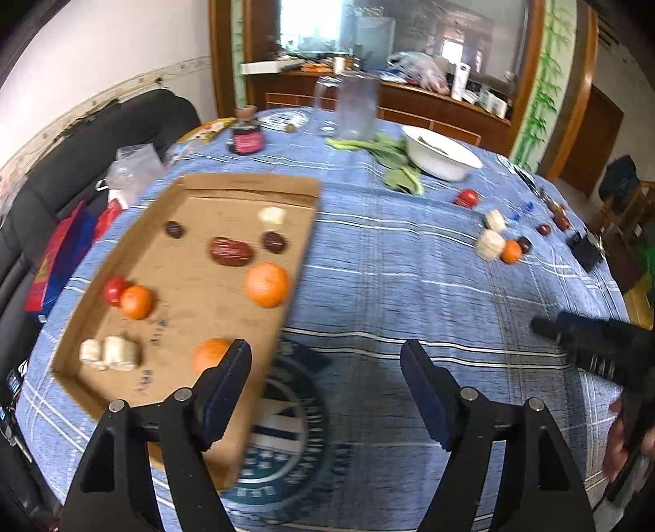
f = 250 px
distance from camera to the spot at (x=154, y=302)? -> approximately 20.4 cm
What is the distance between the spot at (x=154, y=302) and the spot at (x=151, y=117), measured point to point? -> approximately 115.5 cm
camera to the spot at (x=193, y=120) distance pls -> approximately 100.7 cm
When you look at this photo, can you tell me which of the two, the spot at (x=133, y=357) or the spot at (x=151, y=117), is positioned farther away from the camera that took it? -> the spot at (x=151, y=117)
